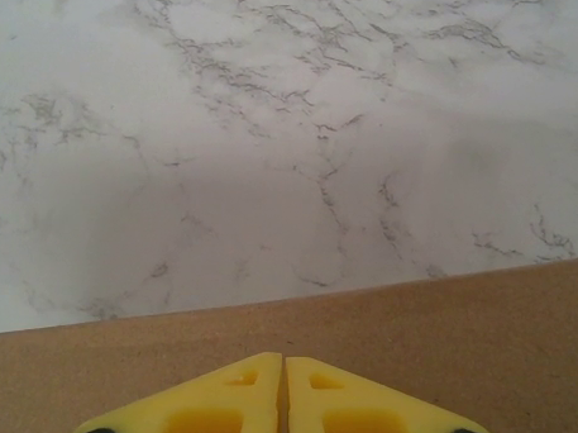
How much depth separates the top panel located at (x=485, y=323) from the point at (x=65, y=144)? Tell me briefly.
Answer:
Roughly 273mm.
Say the depth of the point at (x=238, y=242). Tell me briefly.
Answer:
Estimated at 306mm.
How much depth separates the point at (x=372, y=337) from the point at (x=190, y=285)? Tell me briefly.
Answer:
That's about 207mm.
Depth to the point at (x=377, y=9), please. Tell me briefly.
Answer:
305mm, roughly.
I'd like the distance from the camera to the point at (x=285, y=179). Tell me briefly.
Answer:
I'd say 303mm.
